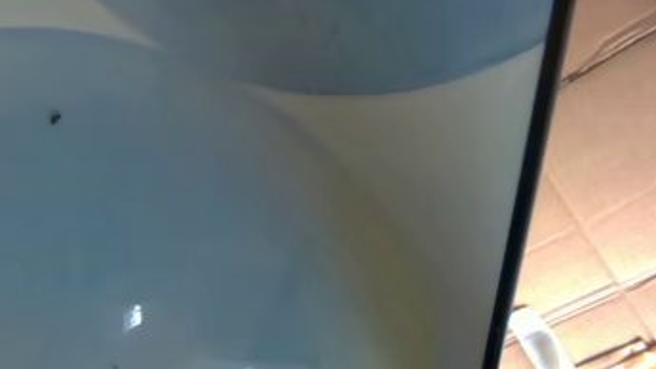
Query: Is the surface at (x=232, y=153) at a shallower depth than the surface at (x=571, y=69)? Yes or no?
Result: yes
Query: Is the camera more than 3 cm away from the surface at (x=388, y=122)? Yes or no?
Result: yes
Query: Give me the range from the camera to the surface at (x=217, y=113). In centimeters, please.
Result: 6.9 cm
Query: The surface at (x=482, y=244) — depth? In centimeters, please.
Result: 7.8 cm
